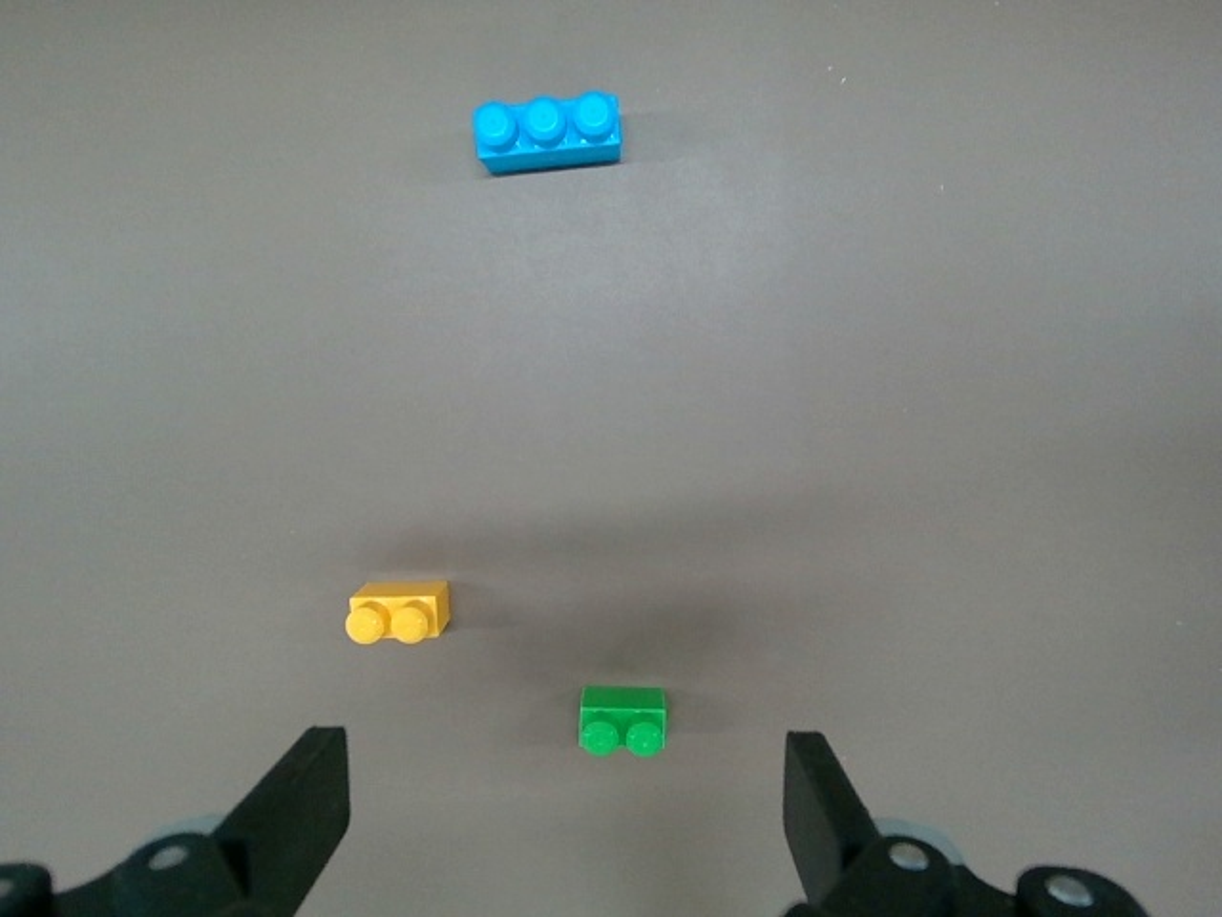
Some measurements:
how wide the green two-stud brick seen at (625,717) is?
about 4.2 cm
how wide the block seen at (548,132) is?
about 4.4 cm
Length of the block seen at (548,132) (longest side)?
about 9.2 cm
